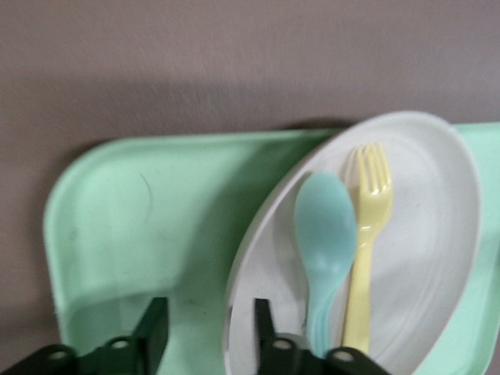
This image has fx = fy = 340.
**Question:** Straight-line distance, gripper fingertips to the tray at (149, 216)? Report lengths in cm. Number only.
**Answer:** 6.3

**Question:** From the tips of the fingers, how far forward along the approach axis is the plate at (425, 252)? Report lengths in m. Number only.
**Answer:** 0.080

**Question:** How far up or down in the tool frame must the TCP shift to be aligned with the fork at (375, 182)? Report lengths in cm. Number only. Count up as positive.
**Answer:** 7.1

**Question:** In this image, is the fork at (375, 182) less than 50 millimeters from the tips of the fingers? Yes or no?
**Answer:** No

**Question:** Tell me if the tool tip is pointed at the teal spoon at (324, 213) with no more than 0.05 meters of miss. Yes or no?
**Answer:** No

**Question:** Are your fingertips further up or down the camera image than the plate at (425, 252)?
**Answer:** Down

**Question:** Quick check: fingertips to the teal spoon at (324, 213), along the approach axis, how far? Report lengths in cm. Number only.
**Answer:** 1.6

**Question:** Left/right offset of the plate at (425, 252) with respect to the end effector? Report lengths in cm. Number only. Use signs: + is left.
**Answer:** -14.7

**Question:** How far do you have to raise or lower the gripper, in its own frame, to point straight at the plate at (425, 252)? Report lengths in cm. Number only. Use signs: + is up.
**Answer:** 2.1

